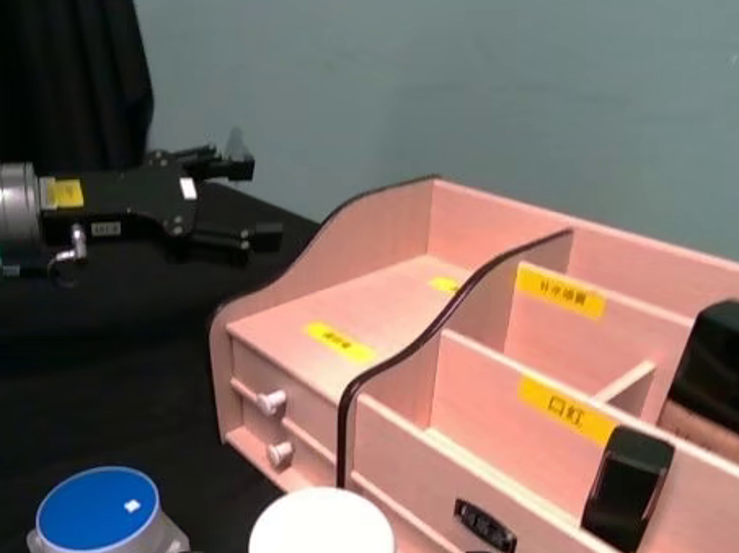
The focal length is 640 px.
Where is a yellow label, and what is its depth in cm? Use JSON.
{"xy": [557, 291], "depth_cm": 32.8}
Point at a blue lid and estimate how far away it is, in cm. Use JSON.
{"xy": [100, 508], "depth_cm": 29.0}
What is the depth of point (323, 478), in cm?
34.9
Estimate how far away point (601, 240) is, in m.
0.356
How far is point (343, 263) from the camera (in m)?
0.414
